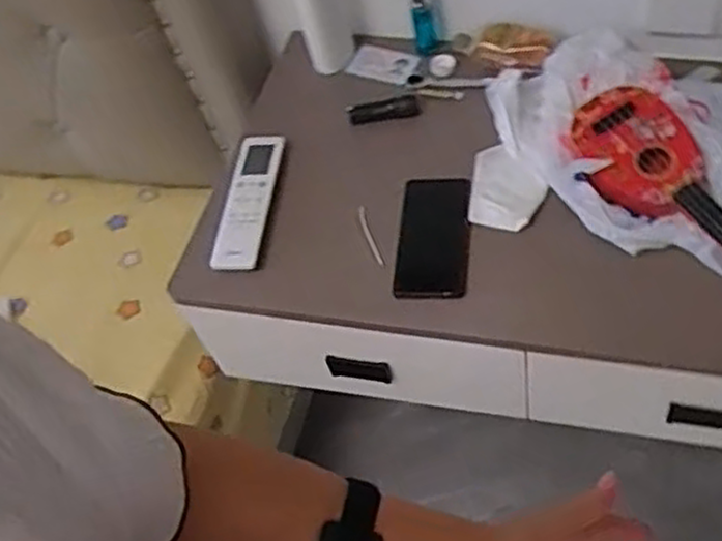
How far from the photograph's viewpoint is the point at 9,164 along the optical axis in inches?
50.98

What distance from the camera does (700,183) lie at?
797 millimetres

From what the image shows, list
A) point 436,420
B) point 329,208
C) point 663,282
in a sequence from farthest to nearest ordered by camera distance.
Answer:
point 436,420 > point 329,208 > point 663,282

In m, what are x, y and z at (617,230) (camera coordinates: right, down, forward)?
(0.272, -0.043, 0.815)

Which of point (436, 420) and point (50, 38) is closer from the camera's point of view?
point (50, 38)

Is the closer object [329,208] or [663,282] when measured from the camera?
[663,282]

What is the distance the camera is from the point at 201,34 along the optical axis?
105.2 centimetres

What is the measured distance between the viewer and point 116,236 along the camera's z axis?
1.22 metres

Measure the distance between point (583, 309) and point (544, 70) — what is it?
0.32 m

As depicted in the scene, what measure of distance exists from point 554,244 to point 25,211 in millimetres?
813

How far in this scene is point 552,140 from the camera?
0.90 m

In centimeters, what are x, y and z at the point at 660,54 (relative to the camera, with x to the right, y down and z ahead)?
(37.7, -27.3, 97.0)

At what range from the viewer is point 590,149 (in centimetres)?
84.4

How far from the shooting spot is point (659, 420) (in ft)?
2.75

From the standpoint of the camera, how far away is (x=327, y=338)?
2.913 ft

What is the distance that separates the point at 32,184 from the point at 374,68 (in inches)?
23.30

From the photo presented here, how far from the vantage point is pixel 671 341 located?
0.77m

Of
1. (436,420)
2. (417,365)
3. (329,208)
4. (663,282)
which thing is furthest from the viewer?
(436,420)

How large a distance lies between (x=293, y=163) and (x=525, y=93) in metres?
0.29

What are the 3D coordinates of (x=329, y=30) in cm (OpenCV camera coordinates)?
(-3.3, -30.9, 106.4)

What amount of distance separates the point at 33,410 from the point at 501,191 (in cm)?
66.4

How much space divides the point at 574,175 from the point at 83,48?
625mm

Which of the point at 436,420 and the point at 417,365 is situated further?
the point at 436,420
